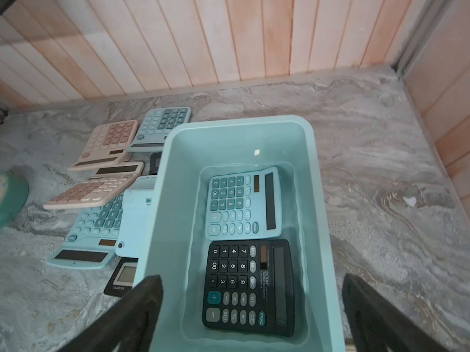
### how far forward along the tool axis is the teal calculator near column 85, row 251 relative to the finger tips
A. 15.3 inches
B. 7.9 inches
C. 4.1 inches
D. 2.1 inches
B

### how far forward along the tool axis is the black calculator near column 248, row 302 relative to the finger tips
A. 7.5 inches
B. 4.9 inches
B

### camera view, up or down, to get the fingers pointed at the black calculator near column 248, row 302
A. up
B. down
B

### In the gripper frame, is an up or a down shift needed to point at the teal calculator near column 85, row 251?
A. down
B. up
A

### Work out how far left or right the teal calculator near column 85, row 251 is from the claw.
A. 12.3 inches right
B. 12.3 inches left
B

